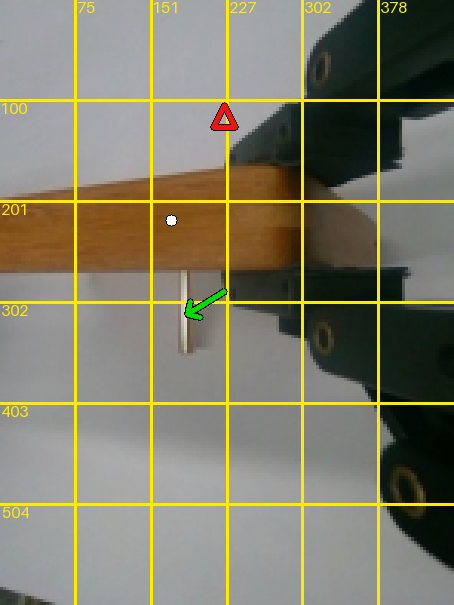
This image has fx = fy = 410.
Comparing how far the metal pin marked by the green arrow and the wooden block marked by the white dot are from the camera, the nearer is the wooden block.
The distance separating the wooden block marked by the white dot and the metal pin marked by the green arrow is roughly 133 millimetres.
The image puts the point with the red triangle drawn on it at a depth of 231 millimetres.
